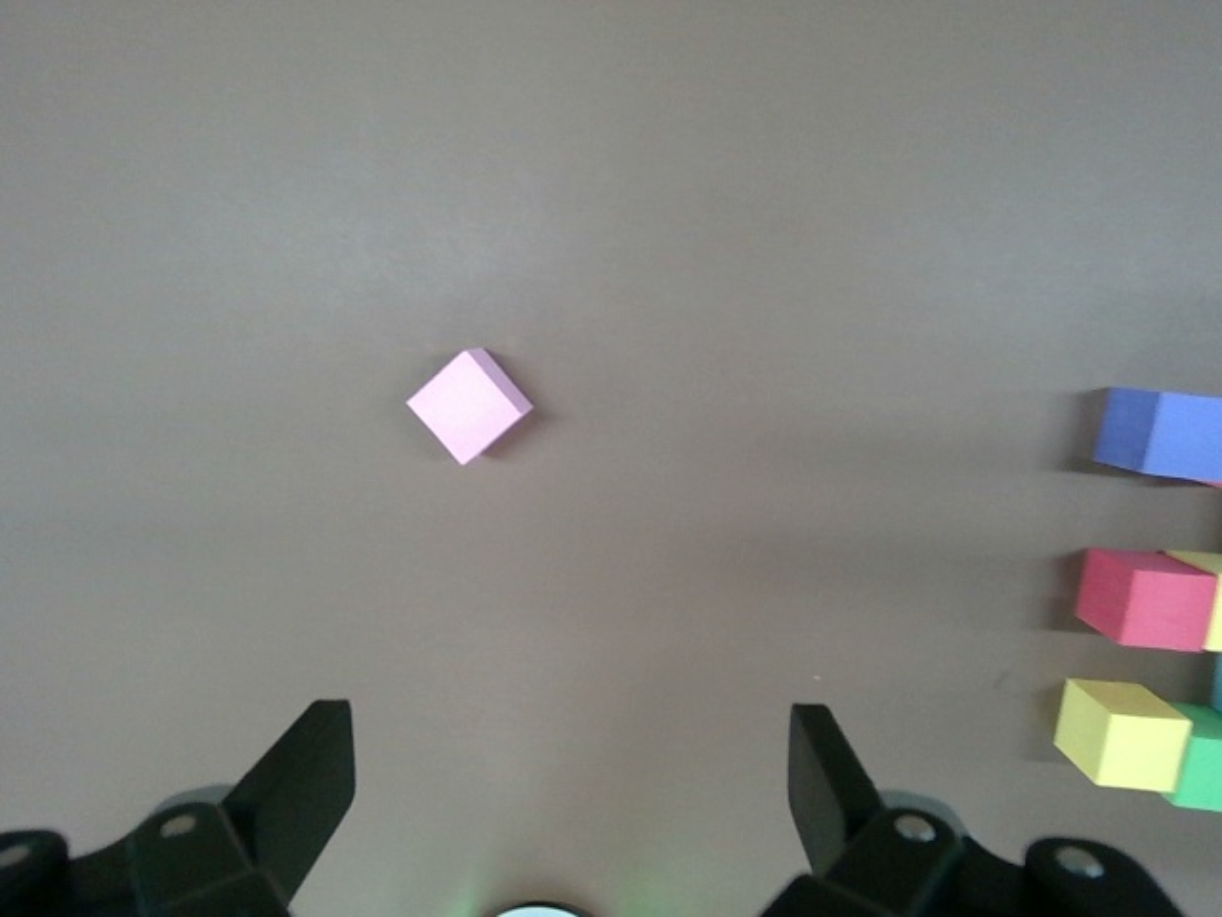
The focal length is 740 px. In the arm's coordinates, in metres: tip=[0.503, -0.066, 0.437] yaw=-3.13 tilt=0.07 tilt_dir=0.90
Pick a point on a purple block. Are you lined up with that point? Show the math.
Purple block: at (468, 402)
Where the gripper would land: (628, 465)
Error right in the picture ≈ -0.114 m
Error up in the picture ≈ 0.056 m
Picture right, in the arm's axes = (cos(yaw), sin(yaw)) = (cos(-3.13), sin(-3.13)) = (-1.000, -0.012)
Picture up, in the arm's axes = (-sin(yaw), cos(yaw)) = (0.012, -1.000)
Move = error right × picture right + error up × picture up = -0.114 × (-1.000, -0.012) + 0.056 × (0.012, -1.000) = (0.115, -0.055) m
Goal = tip + move = (0.503, -0.066) + (0.115, -0.055) = (0.618, -0.121) m
Distance to move = √(0.115² + (-0.055)²) = 0.127 m
Lined up (within 0.02 m)? 0.127 ≥ 0.02, so no
